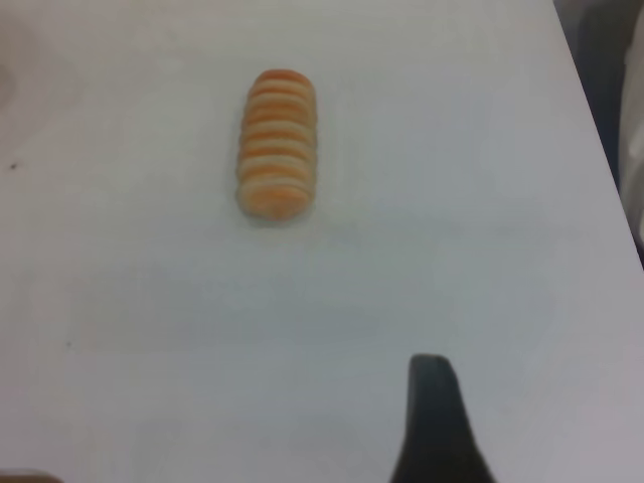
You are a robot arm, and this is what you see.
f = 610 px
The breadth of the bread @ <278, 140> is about 61 mm.
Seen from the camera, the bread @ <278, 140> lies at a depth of 485 mm.
